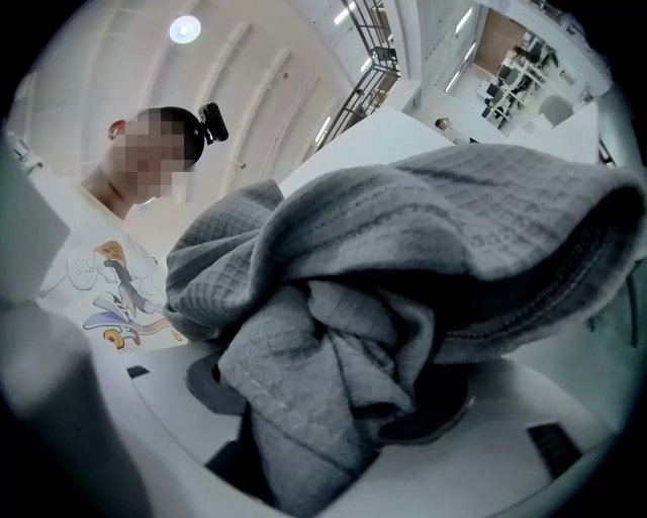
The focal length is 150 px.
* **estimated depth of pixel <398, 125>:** 5 ft
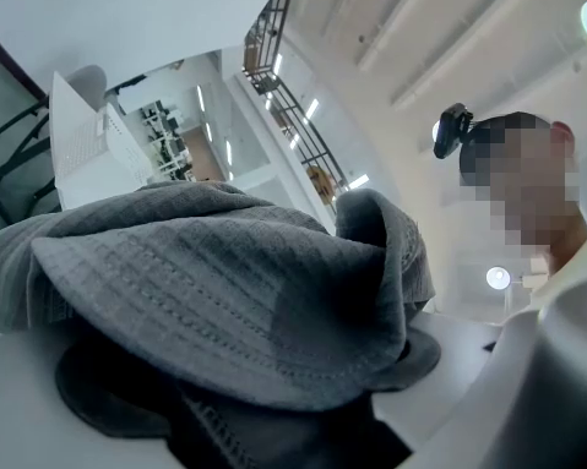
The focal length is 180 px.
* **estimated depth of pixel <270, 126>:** 10 ft
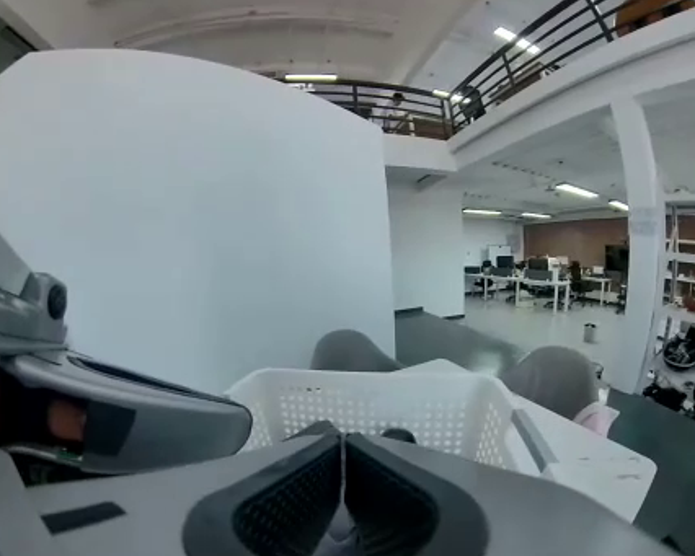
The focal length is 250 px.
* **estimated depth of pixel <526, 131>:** 7 ft
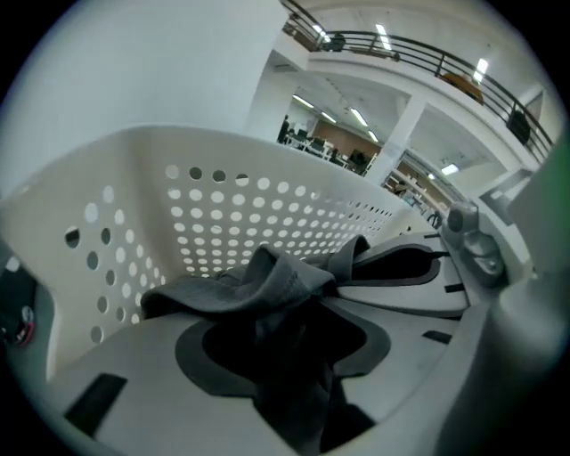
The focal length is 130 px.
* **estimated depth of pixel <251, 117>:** 11 ft
